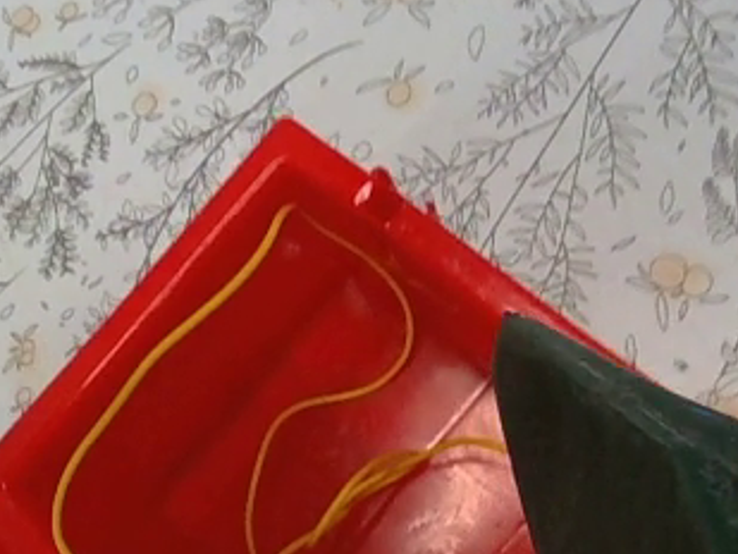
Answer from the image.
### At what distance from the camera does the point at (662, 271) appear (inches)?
10.8 in

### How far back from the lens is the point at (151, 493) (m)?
0.271 m

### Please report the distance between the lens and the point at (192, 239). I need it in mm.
219 mm

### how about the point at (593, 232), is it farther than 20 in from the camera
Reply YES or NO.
NO

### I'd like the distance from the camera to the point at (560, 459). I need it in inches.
5.1 in

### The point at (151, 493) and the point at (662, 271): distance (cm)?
15.8 cm

